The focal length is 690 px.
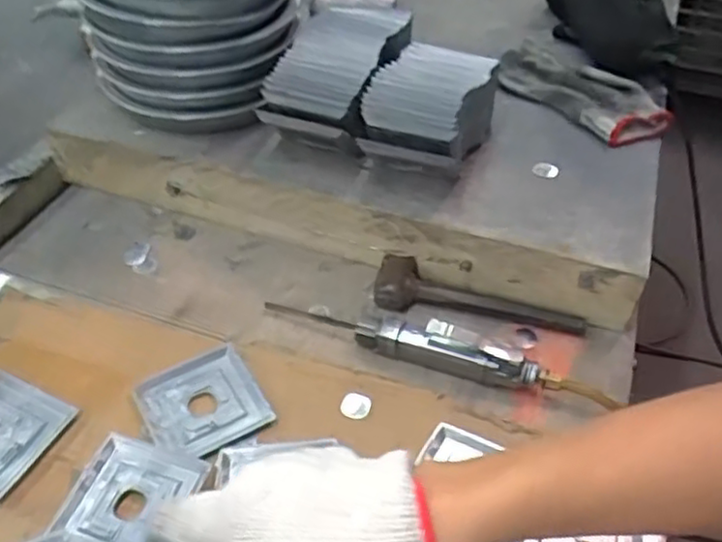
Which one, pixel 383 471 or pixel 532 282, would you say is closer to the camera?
pixel 383 471

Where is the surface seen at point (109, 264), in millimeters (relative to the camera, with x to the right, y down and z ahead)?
(-245, -6, 670)

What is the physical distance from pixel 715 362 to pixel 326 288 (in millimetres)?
1093

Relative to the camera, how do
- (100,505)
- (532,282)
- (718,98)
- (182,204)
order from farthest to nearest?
(718,98), (182,204), (532,282), (100,505)

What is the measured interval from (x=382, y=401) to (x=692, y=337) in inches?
44.66

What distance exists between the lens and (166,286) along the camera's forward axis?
2.141 feet

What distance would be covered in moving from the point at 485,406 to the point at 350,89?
12.02 inches

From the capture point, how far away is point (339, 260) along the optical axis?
0.669 meters

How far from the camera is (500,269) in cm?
60.4

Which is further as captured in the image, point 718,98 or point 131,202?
point 718,98

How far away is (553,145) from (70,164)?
513 mm

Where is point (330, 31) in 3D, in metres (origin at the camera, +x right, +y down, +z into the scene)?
(-0.031, -0.243, 0.697)

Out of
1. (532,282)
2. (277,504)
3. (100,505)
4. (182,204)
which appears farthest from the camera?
(182,204)

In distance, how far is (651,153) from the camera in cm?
68.1

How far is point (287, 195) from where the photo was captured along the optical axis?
0.650 m

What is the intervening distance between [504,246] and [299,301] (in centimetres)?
19.6

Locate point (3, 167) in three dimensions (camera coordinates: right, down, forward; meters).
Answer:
(-0.384, -0.111, 0.739)

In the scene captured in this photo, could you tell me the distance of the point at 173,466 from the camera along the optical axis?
0.504m

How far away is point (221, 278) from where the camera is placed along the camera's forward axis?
0.659 metres

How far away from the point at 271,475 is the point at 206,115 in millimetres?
451

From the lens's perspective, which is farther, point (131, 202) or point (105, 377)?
point (131, 202)

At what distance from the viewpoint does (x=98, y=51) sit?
689 millimetres

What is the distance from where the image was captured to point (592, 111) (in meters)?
0.696
